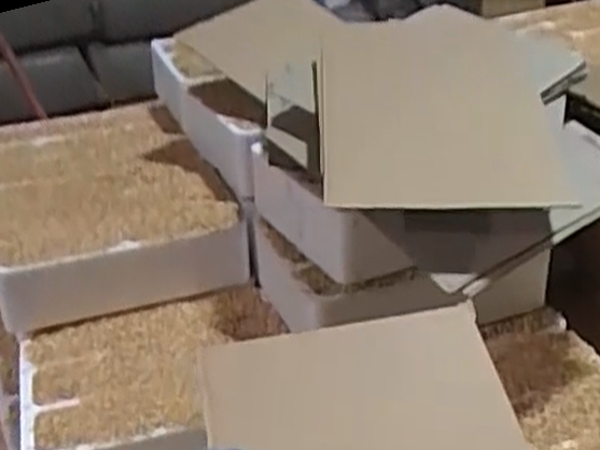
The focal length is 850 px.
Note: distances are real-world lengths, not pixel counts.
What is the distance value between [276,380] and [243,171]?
0.323m

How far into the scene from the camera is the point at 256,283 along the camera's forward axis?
0.861 meters

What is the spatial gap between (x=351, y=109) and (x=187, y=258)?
0.835 ft

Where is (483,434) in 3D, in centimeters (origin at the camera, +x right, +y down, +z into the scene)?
(11.9, 13.7, 55.1)

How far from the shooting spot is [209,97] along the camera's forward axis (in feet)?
2.951

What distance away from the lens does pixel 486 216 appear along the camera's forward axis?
585 millimetres

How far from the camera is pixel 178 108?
3.445ft

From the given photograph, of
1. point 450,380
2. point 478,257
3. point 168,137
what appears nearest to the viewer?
point 450,380

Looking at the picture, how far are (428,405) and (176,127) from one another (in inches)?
22.66

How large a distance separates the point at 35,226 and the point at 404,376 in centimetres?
44.2

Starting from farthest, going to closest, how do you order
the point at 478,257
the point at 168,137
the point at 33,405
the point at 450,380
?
the point at 168,137 > the point at 33,405 > the point at 478,257 > the point at 450,380

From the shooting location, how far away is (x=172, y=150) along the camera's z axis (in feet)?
3.170

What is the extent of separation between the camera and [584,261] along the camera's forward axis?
79.3 cm

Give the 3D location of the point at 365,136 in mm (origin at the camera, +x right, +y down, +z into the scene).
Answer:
(74, -100, 955)

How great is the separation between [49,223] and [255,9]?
0.956 feet

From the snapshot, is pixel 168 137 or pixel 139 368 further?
pixel 168 137

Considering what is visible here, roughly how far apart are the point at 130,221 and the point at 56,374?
0.161m

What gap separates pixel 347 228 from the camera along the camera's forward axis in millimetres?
685

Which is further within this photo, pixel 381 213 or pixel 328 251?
pixel 328 251

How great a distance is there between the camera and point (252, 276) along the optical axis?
2.830 feet

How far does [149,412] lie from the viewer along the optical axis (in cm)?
70.1

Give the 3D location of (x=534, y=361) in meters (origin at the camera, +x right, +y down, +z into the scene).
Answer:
(0.202, 0.117, 0.727)

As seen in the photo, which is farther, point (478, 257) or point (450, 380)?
point (478, 257)
